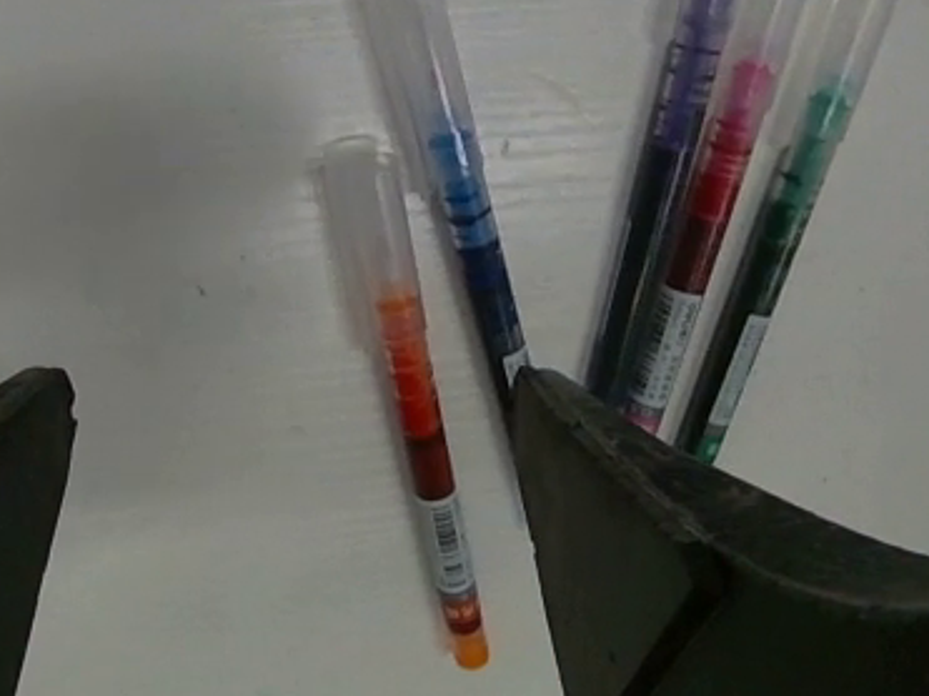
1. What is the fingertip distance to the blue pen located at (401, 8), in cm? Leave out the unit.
8.1
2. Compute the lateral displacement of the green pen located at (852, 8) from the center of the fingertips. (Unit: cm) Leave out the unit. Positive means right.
12.2
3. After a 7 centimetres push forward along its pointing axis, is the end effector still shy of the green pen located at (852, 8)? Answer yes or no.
yes
